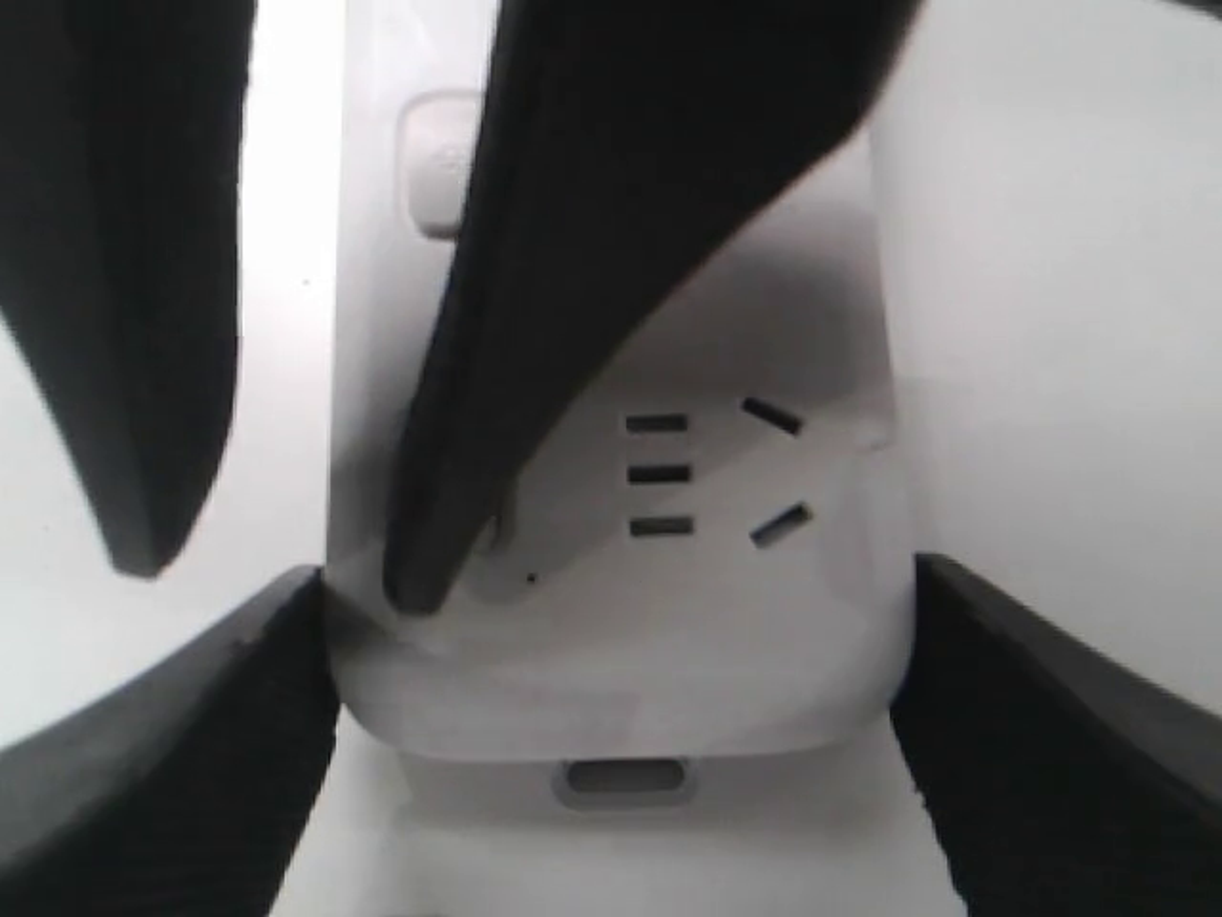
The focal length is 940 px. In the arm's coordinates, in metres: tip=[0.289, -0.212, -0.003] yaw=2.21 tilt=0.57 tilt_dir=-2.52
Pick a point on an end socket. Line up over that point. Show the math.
End socket: pixel (697, 469)
Where the gripper would land: (620, 667)
Gap right in the image ≈ 0.009 m
Gap up in the image ≈ 0.023 m
Image right, in the arm's axes = (cos(yaw), sin(yaw)) = (cos(2.21), sin(2.21)) = (-0.597, 0.803)
Image up, in the arm's axes = (-sin(yaw), cos(yaw)) = (-0.803, -0.597)
Move = gap right · image right + gap up · image up = 0.009 · (-0.597, 0.803) + 0.023 · (-0.803, -0.597) = (-0.024, -0.007) m
Goal = tip + move = (0.289, -0.212) + (-0.024, -0.007) = (0.265, -0.219) m
Length of the move = √((-0.024)² + (-0.007)²) = 0.025 m
Already lined up (within 0.02 m)? 0.025 ≥ 0.02, so no
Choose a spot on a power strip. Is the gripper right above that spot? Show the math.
Power strip: pixel (631, 652)
Where the gripper would land: (620, 667)
Gap right in the image ≈ 0.001 m
Gap up in the image ≈ 0.002 m
Image right, in the arm's axes = (cos(yaw), sin(yaw)) = (cos(2.21), sin(2.21)) = (-0.597, 0.803)
Image up, in the arm's axes = (-sin(yaw), cos(yaw)) = (-0.803, -0.597)
Move = gap right · image right + gap up · image up = 0.001 · (-0.597, 0.803) + 0.002 · (-0.803, -0.597) = (-0.002, 0.000) m
Goal = tip + move = (0.289, -0.212) + (-0.002, 0.000) = (0.287, -0.212) m
Length of the move = √((-0.002)² + 0.000²) = 0.002 m
Lined up (within 0.02 m)? 0.002 < 0.02, so yes
